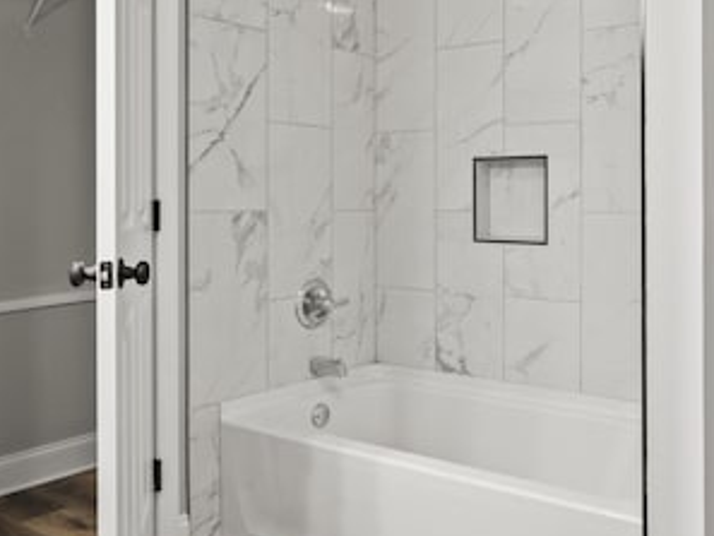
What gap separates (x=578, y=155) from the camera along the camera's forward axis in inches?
106

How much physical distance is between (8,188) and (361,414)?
1.62 metres

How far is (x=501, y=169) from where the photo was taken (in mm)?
2967

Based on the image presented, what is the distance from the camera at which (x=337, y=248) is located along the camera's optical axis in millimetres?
3142

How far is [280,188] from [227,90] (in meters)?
0.38

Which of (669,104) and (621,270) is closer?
(669,104)

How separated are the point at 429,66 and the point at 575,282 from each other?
100cm

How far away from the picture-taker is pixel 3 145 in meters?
3.40

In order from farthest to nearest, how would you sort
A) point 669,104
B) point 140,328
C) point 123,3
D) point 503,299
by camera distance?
point 503,299 → point 140,328 → point 123,3 → point 669,104

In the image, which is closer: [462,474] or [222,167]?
[462,474]

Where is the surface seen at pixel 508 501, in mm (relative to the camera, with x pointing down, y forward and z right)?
(569, 2047, 376)

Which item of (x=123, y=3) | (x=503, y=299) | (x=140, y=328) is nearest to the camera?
(x=123, y=3)

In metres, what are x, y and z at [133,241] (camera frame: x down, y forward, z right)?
(-0.07, 2.20, -0.55)

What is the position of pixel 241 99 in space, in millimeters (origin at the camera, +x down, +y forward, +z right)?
(-552, 2751, -366)

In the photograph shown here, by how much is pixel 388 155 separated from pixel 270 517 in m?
1.38

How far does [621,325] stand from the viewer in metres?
2.64

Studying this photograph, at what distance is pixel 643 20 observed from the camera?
1.60 meters

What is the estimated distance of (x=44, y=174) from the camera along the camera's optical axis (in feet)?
11.6

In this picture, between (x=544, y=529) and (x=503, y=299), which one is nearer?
(x=544, y=529)

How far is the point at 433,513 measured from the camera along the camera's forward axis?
7.26ft

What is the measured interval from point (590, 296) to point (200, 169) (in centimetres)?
132

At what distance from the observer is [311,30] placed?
2960 mm

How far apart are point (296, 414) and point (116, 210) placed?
1.28 meters
